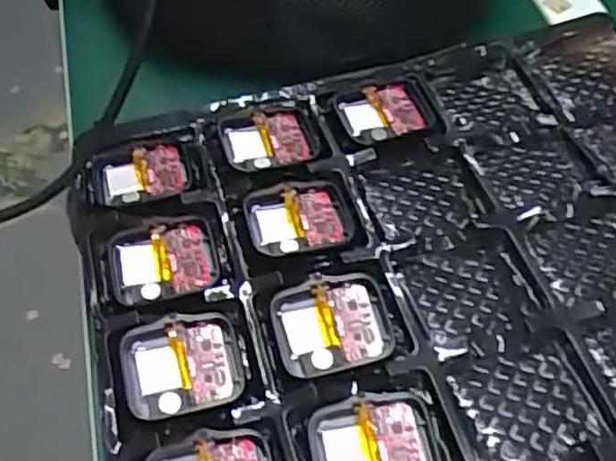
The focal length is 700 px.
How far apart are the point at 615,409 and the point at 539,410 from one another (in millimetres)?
27

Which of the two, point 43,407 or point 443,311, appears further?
point 43,407

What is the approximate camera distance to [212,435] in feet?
0.787

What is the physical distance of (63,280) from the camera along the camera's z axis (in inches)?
41.97

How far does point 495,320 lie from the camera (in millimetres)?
269

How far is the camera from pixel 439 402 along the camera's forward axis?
24.9 centimetres

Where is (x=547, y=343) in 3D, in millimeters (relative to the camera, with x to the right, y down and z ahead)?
(89, 42, 261)

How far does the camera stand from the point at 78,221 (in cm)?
29.8

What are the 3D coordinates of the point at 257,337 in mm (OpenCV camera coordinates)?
(-19, 40, 264)

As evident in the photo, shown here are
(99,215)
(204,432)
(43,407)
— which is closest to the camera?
(204,432)

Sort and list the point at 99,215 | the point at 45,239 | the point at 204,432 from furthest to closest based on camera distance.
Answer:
the point at 45,239
the point at 99,215
the point at 204,432

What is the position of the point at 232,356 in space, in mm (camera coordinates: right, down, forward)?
(-28, 47, 262)

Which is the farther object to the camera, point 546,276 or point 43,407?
point 43,407

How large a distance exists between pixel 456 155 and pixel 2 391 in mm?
888

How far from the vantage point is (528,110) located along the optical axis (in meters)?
0.335

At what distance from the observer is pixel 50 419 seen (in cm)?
98.1

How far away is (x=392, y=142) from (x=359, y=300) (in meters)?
0.084

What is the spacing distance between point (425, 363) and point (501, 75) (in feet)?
0.543

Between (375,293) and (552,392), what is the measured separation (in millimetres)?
72

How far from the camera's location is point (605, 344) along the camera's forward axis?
263mm

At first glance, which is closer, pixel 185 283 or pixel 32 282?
pixel 185 283

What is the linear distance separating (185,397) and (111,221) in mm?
83

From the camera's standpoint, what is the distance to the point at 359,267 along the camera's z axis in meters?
0.271
